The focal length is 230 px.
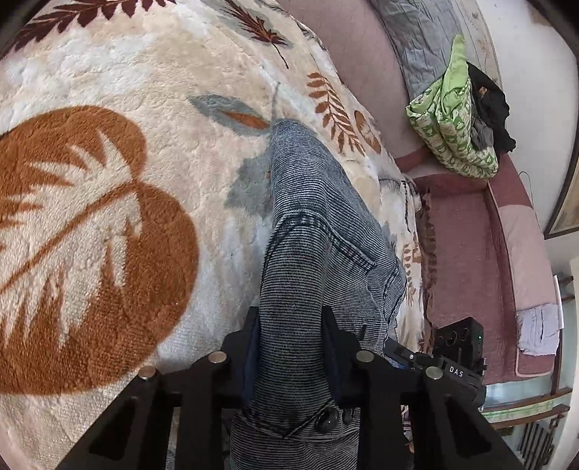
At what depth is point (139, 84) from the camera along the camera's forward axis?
0.283 feet

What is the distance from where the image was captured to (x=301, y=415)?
3.07 inches

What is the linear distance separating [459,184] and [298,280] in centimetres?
89.9

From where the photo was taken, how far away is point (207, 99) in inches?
4.90

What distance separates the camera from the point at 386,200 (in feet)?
1.317

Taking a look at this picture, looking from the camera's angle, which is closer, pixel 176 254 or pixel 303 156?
pixel 176 254

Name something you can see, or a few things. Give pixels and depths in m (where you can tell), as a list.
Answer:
- black garment (486, 102)
- pink couch (471, 235): 0.651 m

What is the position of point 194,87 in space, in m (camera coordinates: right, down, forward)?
(-0.058, -0.094, 0.117)

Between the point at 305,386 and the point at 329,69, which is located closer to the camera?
the point at 305,386

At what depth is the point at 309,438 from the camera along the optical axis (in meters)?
0.075

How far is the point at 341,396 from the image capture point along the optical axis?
0.194ft

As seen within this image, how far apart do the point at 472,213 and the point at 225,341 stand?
937mm

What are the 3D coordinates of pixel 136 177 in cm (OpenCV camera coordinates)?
(-6.6, -2.6, 8.3)

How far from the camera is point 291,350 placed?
0.088 m

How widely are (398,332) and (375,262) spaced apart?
26.7 cm

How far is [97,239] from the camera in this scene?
65 mm

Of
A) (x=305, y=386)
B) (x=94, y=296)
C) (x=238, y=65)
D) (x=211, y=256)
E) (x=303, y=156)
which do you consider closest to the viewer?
(x=94, y=296)

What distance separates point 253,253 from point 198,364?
73mm
